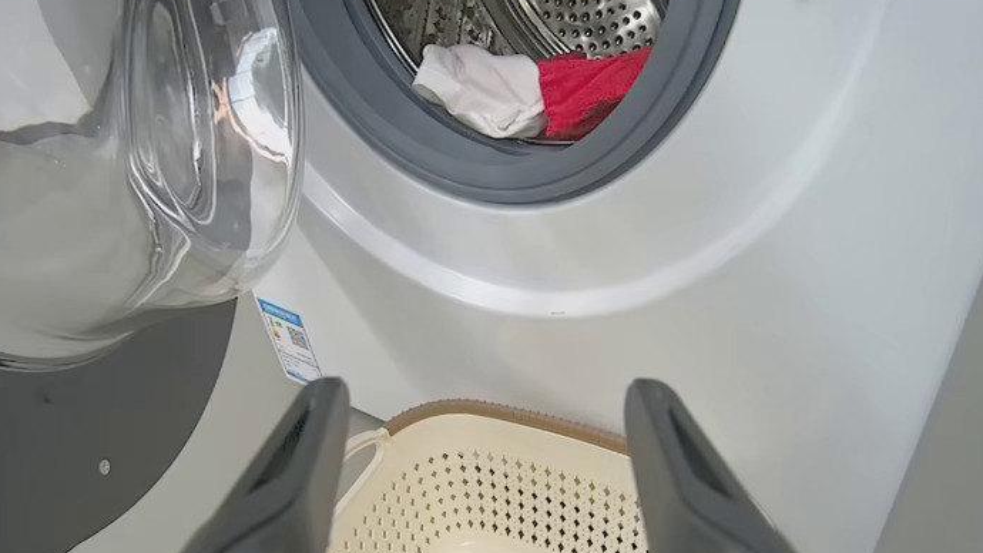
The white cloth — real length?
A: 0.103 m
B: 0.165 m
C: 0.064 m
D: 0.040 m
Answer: A
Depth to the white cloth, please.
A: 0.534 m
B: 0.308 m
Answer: A
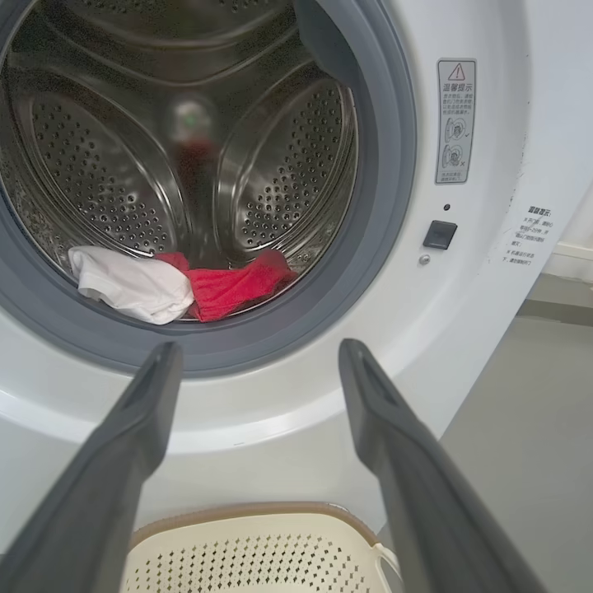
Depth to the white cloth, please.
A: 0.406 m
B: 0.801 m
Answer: A
